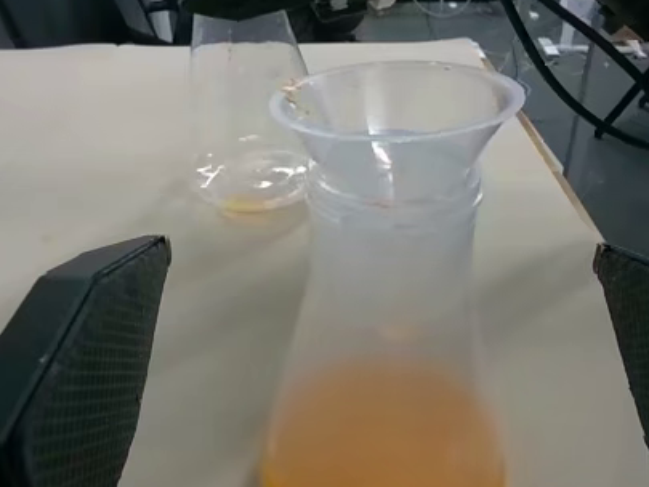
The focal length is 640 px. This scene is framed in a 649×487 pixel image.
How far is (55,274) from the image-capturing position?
0.259 feet

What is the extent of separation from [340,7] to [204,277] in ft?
0.50

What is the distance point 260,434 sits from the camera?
0.729ft

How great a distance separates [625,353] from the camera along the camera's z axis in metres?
0.09

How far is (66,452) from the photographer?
66mm

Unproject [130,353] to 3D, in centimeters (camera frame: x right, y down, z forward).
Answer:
(-2.5, 1.4, 8.3)

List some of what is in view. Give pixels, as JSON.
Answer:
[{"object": "larger flask", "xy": [239, 68]}]

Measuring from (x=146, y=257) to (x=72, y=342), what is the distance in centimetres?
2.7

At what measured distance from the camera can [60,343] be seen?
0.214ft

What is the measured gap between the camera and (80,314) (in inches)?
2.73

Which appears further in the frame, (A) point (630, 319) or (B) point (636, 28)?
(B) point (636, 28)

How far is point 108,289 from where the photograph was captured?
0.08 meters

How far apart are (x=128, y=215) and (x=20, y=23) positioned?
30.32 inches

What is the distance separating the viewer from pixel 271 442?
8.52 inches

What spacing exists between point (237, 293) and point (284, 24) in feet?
0.47

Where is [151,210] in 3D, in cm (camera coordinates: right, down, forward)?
(-9.8, -1.9, 36.1)
